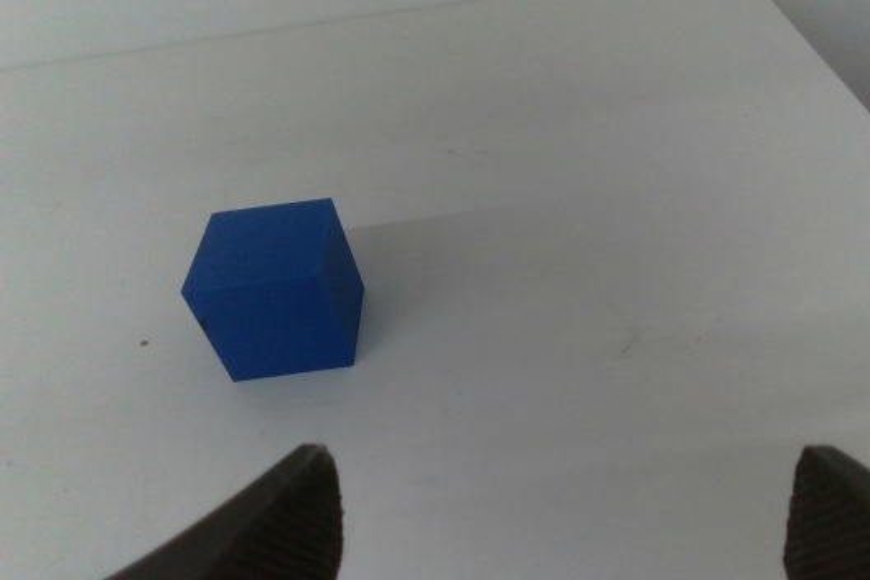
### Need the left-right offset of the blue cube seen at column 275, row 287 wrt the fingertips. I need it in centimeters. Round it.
10 cm to the left

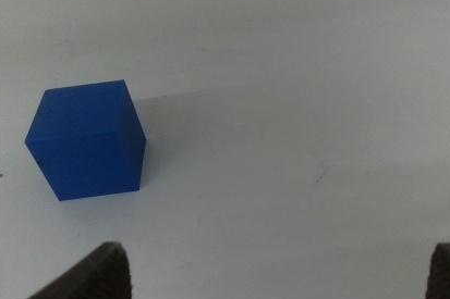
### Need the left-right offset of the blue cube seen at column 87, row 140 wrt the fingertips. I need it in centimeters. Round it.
10 cm to the left

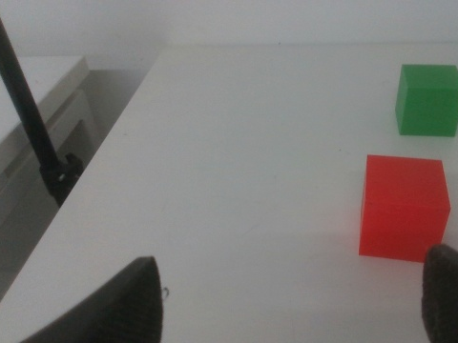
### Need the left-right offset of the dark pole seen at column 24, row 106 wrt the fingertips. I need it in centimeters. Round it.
24 cm to the left

